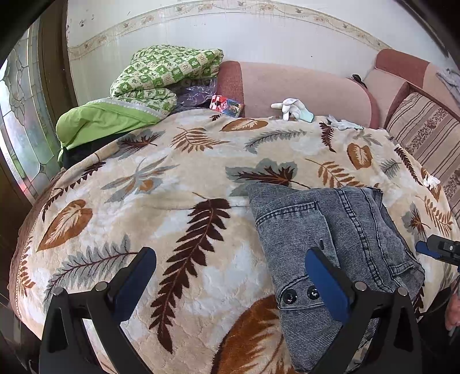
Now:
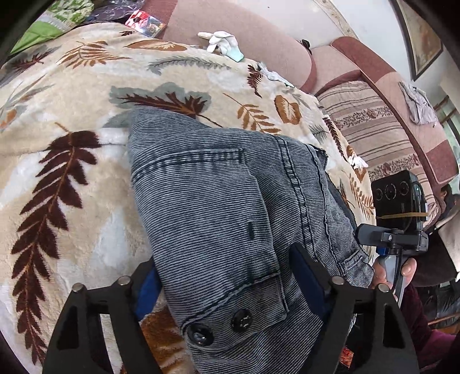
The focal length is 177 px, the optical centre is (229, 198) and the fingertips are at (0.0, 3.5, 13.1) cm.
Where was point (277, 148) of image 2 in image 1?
[338, 197]
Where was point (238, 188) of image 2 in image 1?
[314, 223]
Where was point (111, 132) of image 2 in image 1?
[237, 199]
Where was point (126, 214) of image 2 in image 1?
[251, 244]
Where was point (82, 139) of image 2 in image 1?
[218, 203]
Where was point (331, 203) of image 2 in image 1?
[381, 225]
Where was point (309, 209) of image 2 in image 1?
[363, 230]
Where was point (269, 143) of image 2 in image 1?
[333, 195]
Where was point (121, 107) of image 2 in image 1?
[237, 182]
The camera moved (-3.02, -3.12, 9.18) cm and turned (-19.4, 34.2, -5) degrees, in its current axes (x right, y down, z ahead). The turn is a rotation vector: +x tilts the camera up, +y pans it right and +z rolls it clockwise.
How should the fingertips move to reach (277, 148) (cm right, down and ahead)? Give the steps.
Match in image 1: (338, 197)
Lens distortion: too large to triangulate
Depth by eye ≈ 14.4 cm
Right of the camera ≈ 4.1 cm
Down from the camera ≈ -4.3 cm
From the fingertips = (right, down, depth) - fingertips = (4.1, -4.3, 14.4) - (0.0, 3.5, 13.1) = (4.1, -7.8, 1.3) cm
Between the fingers? no
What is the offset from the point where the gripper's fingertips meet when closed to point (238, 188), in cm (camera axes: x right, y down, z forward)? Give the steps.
Match in image 1: (314, 223)
Lens distortion: too large to triangulate
Depth by eye ≈ 11.2 cm
Right of the camera = (x - centre x) * depth / focal length = (238 - 229) * 11.2 / 177 = 0.6 cm
Down from the camera = (y - centre y) * depth / focal length = (188 - 198) * 11.2 / 177 = -0.6 cm
From the fingertips = (right, down, depth) - fingertips = (0.6, -0.6, 11.2) - (0.0, 3.5, 13.1) = (0.6, -4.1, -1.9) cm
Between the fingers? no
